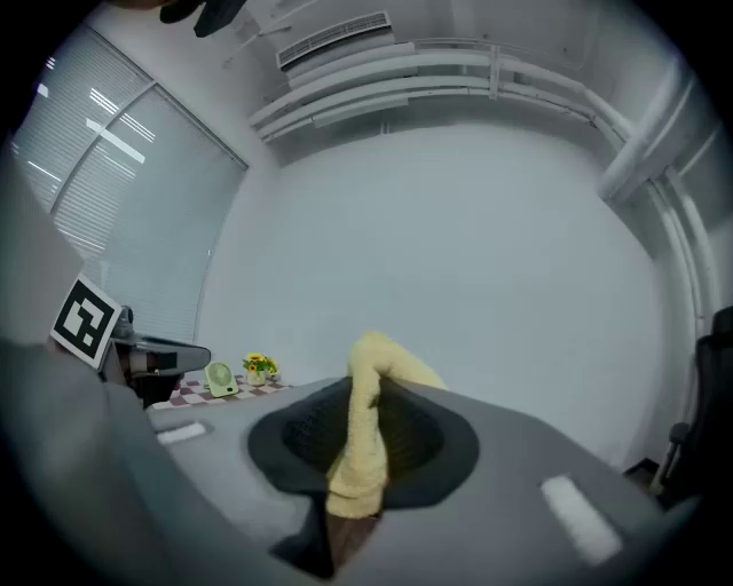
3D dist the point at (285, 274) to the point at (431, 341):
0.944 m
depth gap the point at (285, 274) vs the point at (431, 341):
0.336 m
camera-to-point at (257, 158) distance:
1.261 m
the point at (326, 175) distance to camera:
1.192 m
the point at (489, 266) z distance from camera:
0.715 m
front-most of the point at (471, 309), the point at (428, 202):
The point at (471, 309)
